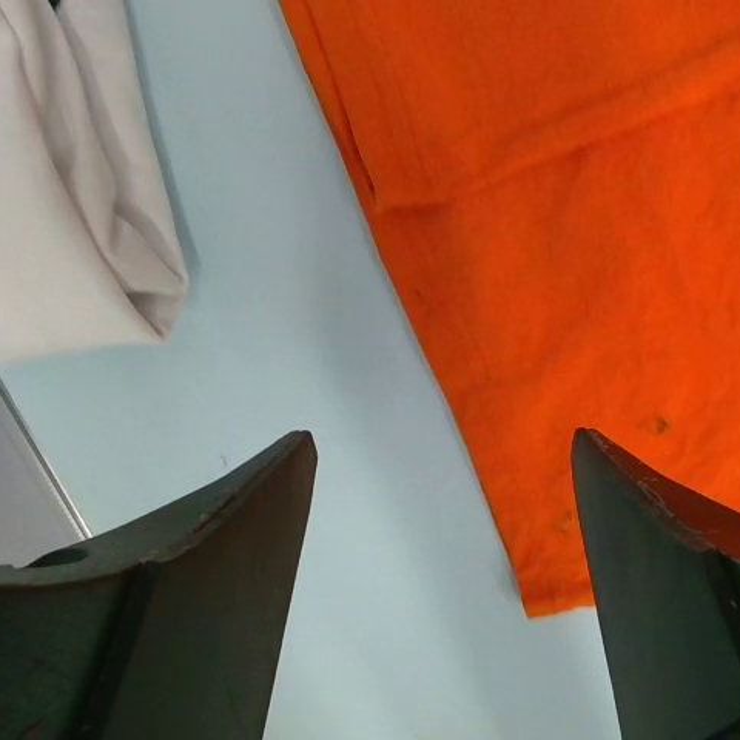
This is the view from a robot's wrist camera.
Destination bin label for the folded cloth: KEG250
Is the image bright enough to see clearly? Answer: Yes, the scene is evenly lit and easy to see, though slightly soft.
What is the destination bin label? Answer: KEG250
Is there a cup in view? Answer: No, there is no cup in view.
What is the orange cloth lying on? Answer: A pale blue-grey surface.
Estimate how far the point at (57, 171) sits to the left or right of the gripper tips. [centimeters] Format: JSON Use signs: + is right. Answer: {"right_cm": -12.9}
